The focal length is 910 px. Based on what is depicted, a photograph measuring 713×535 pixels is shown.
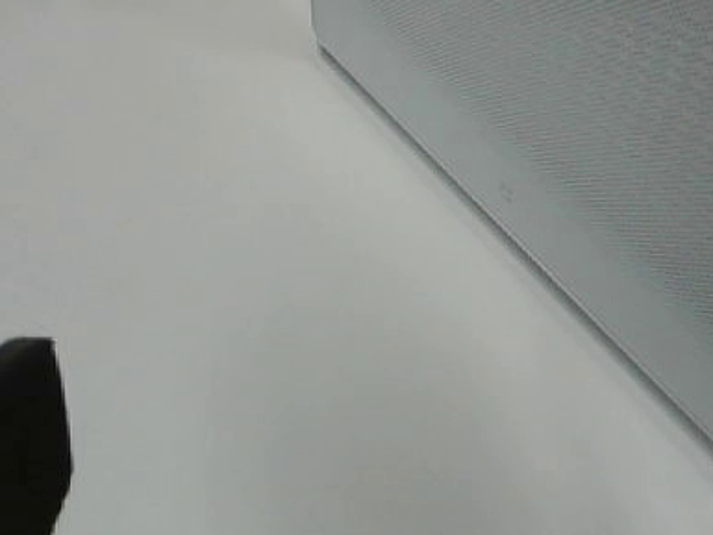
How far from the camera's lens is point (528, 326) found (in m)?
0.424

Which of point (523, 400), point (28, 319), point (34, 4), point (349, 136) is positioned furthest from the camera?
point (34, 4)

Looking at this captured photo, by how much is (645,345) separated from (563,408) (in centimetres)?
4.5

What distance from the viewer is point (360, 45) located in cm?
48.6

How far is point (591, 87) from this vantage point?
330mm

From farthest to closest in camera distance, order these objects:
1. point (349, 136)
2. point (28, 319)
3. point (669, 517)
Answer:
point (349, 136), point (28, 319), point (669, 517)

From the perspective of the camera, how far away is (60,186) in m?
0.486

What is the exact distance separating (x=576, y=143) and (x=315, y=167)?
170mm

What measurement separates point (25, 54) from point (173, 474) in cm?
28.5

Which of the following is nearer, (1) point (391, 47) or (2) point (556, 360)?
(2) point (556, 360)

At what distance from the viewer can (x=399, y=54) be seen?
45.3cm

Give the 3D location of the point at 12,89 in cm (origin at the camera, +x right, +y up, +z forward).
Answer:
(-19.3, 10.1, 52.9)

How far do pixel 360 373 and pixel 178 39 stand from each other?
0.825 feet

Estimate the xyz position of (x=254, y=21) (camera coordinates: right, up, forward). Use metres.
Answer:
(-0.063, 0.151, 0.557)

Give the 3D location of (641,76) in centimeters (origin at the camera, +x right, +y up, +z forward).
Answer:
(9.8, 6.5, 30.2)

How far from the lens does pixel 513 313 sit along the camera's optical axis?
1.404 ft

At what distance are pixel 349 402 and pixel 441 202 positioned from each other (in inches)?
4.69

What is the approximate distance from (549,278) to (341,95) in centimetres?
16.5

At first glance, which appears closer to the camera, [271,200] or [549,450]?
[549,450]

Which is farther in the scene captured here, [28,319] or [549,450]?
[28,319]

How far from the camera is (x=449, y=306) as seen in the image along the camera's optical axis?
432 mm

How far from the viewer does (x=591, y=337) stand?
0.419 m

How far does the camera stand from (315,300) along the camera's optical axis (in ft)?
1.435
